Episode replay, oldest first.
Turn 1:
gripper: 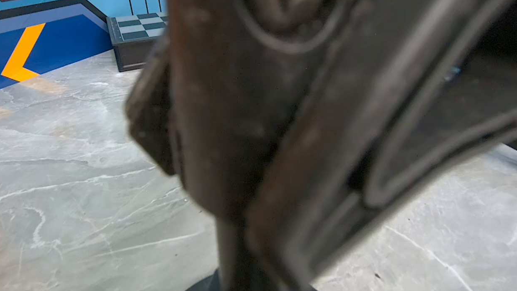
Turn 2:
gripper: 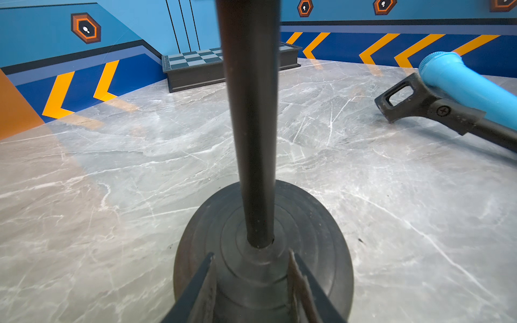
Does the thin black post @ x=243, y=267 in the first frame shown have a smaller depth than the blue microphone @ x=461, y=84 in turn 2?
Yes
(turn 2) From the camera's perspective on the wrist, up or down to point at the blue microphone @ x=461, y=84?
Up
